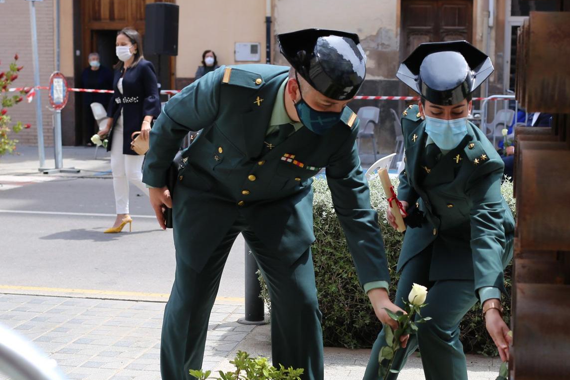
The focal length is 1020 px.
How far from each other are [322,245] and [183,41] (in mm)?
17036

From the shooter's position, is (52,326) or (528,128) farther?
(52,326)

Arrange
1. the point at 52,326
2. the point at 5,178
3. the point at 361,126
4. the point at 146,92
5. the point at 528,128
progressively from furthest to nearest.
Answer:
the point at 361,126 > the point at 5,178 > the point at 146,92 > the point at 52,326 > the point at 528,128

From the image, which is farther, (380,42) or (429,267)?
(380,42)

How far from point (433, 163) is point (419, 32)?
59.0 ft

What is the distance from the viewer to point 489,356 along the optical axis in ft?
18.8

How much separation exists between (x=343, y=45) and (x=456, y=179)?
0.80 m

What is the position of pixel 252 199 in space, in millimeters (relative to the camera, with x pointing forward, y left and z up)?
(3946, 125, -38)

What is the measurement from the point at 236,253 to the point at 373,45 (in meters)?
13.0

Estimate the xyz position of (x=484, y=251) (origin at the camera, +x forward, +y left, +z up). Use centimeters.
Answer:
(369, -73, -22)

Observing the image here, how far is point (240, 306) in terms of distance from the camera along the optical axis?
7053 mm

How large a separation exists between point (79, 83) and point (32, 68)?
1.40 meters

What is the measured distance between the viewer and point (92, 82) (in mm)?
21390

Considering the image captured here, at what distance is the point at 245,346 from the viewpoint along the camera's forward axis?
5.96 metres

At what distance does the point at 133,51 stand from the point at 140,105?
52 cm

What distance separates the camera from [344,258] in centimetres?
580

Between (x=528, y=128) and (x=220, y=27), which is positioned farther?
(x=220, y=27)

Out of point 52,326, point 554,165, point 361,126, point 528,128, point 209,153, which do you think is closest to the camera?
point 554,165

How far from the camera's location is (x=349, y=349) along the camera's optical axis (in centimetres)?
588

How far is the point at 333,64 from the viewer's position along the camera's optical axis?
11.2 feet

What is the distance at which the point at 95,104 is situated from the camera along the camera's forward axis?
37.6 feet

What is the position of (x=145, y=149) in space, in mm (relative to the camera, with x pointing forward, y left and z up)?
(4287, 585, 168)

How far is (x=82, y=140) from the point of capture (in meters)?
22.5
